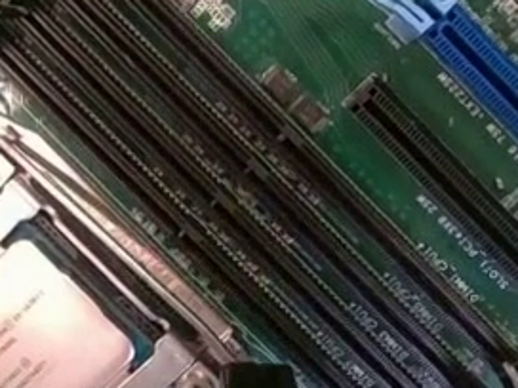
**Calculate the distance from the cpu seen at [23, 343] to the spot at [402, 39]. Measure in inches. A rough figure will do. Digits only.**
4

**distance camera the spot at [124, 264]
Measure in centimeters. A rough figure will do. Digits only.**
17

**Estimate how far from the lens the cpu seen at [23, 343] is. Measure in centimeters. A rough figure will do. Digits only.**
17

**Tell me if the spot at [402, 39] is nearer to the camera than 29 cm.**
yes

